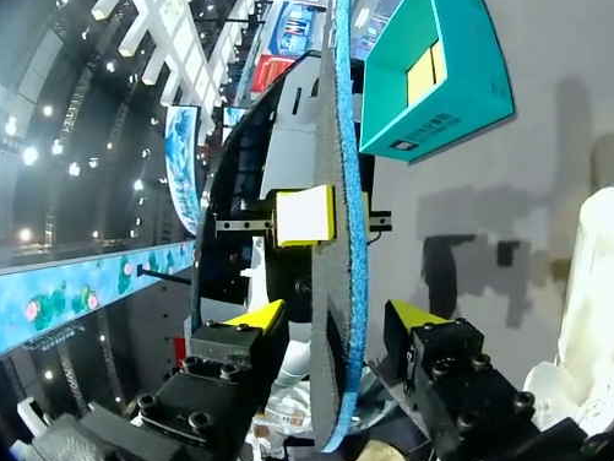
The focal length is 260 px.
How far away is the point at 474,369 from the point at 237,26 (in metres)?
8.364

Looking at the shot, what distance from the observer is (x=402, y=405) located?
495mm

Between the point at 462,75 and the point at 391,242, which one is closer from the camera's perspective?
the point at 462,75

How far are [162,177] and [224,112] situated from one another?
7.686ft

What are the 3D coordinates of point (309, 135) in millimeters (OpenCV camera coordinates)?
(12, -947, 2482)

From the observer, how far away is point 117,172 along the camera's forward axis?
4603 mm

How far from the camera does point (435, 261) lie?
0.480 m

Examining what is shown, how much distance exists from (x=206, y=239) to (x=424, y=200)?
2.386 metres

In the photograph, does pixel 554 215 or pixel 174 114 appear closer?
pixel 554 215

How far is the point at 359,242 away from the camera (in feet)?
0.229

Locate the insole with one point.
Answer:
[337, 172]

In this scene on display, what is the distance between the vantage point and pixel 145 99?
4.753 metres

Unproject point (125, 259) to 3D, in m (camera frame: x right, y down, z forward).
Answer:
(-4.486, 0.797, 5.253)

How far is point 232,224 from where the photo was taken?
0.618 feet

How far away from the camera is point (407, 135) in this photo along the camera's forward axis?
451 mm

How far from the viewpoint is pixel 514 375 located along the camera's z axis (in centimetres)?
22.8

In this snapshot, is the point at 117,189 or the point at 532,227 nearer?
the point at 532,227

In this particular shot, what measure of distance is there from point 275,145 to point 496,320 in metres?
2.455
